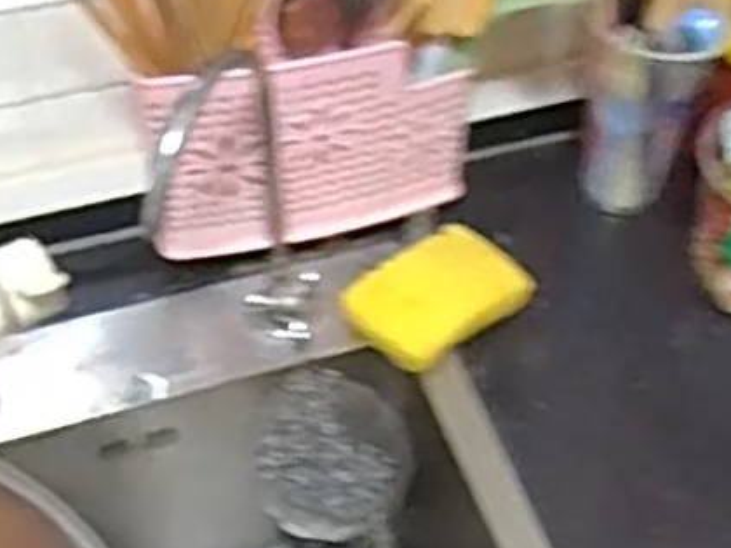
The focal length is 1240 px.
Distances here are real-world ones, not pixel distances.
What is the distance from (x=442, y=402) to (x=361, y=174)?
14.5 centimetres

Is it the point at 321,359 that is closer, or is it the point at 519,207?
the point at 321,359

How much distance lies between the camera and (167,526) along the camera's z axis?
2.722 feet

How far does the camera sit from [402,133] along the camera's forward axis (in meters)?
0.723

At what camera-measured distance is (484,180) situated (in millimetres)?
839

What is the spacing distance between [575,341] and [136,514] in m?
0.315

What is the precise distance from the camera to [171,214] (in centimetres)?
71.9

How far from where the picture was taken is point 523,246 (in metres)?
0.843

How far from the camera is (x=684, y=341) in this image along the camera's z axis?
2.591ft

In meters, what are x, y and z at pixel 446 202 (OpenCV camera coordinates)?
(0.051, -0.045, 0.776)

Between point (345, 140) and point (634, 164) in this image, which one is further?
point (634, 164)

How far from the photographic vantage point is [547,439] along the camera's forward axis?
842mm

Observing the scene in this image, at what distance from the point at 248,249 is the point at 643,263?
0.268m

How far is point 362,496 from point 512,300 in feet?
0.486

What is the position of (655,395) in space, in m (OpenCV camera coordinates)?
(0.189, 0.079, 0.799)

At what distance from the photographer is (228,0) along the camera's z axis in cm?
66.6

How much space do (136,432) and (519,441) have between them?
27.4 centimetres

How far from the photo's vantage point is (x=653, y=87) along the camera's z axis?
72.9 cm

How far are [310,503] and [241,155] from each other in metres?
0.195

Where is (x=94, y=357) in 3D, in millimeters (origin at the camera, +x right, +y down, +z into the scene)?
(-158, 49, 733)
